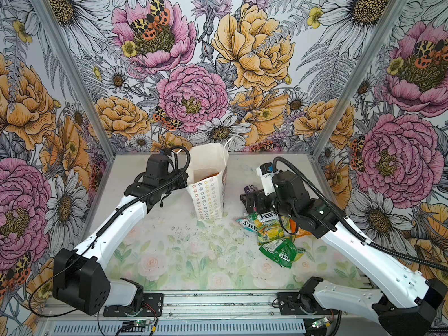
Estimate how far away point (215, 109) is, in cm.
106.0
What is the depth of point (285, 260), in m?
0.814
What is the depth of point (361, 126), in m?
0.919
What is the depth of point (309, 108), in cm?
106.0
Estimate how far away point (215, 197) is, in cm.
85.7
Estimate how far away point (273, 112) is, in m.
1.067
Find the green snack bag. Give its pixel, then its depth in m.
(283, 251), 0.834 m
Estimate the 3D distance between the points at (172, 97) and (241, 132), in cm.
41.0
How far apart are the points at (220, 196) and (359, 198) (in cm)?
61.5
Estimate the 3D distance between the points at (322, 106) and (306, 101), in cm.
9.3
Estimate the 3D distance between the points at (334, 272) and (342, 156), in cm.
53.9
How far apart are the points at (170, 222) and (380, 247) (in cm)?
74.2
